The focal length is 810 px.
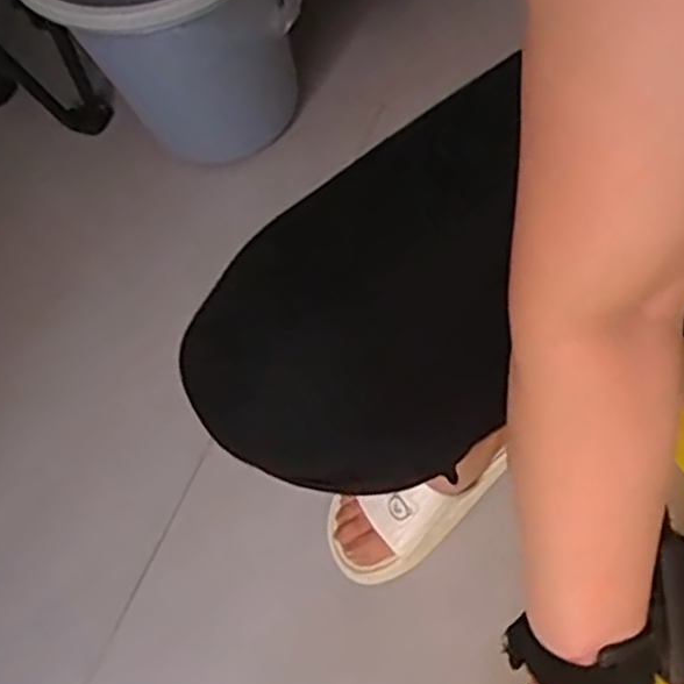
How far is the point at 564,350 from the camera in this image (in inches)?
11.75

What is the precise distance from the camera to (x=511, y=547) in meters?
0.731

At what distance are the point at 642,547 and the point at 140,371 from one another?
64.3 centimetres

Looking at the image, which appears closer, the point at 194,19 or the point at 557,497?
the point at 557,497

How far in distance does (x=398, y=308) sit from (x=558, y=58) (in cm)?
18.9

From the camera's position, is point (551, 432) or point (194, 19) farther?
point (194, 19)

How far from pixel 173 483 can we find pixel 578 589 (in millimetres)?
523

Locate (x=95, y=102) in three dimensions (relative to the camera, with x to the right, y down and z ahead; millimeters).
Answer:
(-272, -270, 932)

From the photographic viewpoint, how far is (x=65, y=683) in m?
0.753

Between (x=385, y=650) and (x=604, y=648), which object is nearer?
(x=604, y=648)

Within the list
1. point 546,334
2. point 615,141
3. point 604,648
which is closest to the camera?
point 615,141

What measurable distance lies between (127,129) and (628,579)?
0.791 m

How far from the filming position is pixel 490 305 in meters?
0.424

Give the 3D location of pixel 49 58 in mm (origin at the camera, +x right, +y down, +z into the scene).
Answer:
(-352, -347, 1015)

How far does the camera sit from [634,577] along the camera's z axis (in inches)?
13.36

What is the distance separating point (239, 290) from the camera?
37.8cm

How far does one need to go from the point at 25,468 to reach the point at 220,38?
1.508 feet

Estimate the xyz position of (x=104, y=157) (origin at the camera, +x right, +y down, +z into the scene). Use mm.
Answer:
(-274, -218, 975)

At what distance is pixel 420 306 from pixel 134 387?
0.523 m

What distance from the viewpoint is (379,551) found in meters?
0.725

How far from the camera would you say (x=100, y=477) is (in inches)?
32.42

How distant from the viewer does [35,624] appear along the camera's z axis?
2.530 ft

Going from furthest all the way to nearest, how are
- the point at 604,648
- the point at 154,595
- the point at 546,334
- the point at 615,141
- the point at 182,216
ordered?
1. the point at 182,216
2. the point at 154,595
3. the point at 604,648
4. the point at 546,334
5. the point at 615,141
